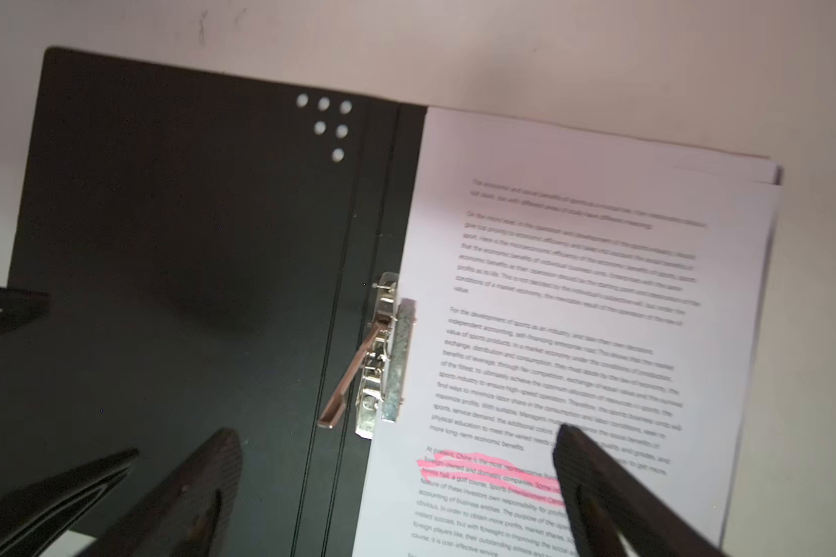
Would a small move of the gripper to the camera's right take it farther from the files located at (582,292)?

no

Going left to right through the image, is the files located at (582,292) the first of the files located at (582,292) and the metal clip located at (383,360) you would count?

no

